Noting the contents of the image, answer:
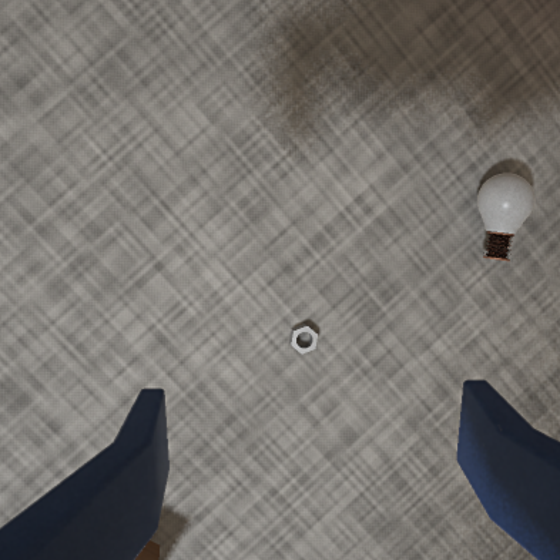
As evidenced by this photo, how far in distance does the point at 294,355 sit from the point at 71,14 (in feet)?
0.652

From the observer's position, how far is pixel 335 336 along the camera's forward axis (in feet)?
1.045

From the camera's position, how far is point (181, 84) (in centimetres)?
29.1

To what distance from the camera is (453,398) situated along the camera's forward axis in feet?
1.093

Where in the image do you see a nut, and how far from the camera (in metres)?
(309,344), 0.312 metres

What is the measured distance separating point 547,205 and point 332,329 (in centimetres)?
13.5

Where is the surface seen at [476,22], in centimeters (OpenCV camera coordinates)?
(10.2, -13.3, 31.1)

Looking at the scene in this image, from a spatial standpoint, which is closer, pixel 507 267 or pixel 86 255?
pixel 86 255

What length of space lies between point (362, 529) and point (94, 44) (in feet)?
0.936

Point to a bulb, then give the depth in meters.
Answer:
(503, 211), 0.299 meters

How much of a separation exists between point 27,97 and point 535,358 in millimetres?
296

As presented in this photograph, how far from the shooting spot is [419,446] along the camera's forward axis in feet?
1.093

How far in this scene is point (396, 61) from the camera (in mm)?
306

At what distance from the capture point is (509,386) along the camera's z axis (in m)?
0.338

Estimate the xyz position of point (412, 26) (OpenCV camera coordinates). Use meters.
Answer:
(0.068, -0.129, 0.306)

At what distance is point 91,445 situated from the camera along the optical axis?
305 millimetres

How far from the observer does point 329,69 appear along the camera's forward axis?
0.302 metres
